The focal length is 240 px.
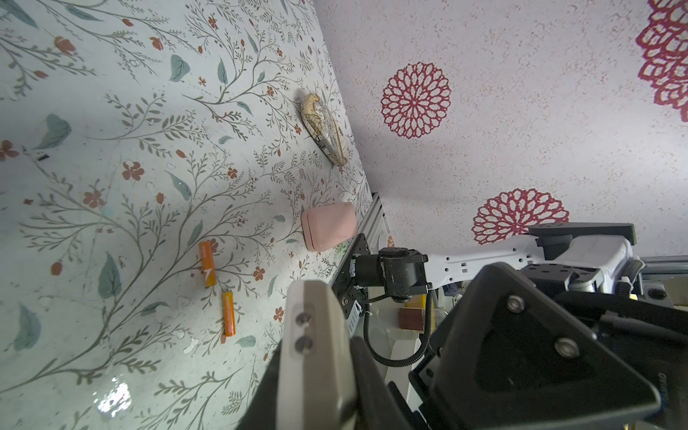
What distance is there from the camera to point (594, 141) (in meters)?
0.52

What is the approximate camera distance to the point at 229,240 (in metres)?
0.28

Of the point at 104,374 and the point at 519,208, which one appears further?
the point at 519,208

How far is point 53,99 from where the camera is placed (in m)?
0.17

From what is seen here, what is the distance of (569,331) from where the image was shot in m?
0.10

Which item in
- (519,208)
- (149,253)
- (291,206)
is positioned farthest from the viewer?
(519,208)

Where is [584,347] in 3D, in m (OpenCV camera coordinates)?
(0.105, 0.050, 0.097)

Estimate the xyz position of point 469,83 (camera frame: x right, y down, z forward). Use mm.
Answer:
(345, -285, 565)

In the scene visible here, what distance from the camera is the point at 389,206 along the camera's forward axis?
78.5 cm

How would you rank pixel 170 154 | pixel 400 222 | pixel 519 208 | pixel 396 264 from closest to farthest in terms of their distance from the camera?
1. pixel 170 154
2. pixel 396 264
3. pixel 519 208
4. pixel 400 222

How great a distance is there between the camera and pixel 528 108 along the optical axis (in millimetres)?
541

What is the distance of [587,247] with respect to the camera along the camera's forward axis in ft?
1.05

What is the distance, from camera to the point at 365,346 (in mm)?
82

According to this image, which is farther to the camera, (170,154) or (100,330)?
(170,154)

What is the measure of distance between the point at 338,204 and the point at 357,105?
1.182ft

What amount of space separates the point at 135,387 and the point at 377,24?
741 mm

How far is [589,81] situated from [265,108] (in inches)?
25.38

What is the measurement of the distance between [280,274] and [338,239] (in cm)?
13.5

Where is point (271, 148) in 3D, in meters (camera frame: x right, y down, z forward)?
(-0.079, -0.091, 0.367)

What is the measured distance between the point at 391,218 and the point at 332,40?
0.52 metres

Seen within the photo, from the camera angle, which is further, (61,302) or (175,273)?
(175,273)

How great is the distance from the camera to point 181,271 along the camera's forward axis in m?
0.23

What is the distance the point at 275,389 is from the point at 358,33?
0.73 meters
